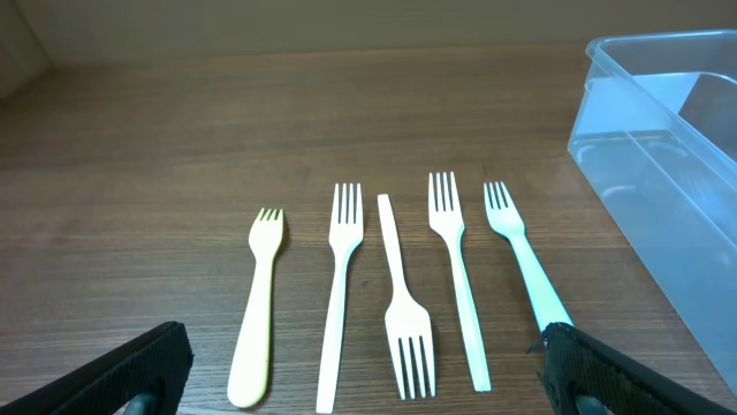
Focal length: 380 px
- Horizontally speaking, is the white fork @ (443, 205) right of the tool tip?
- Yes
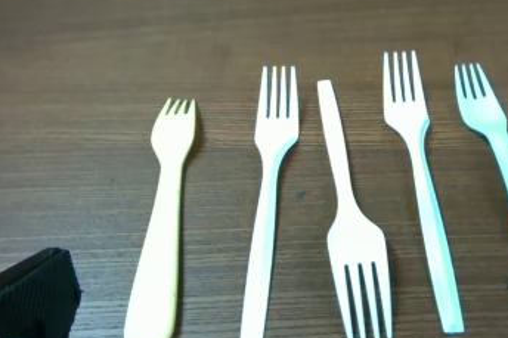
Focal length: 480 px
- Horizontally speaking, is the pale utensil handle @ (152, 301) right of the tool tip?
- No
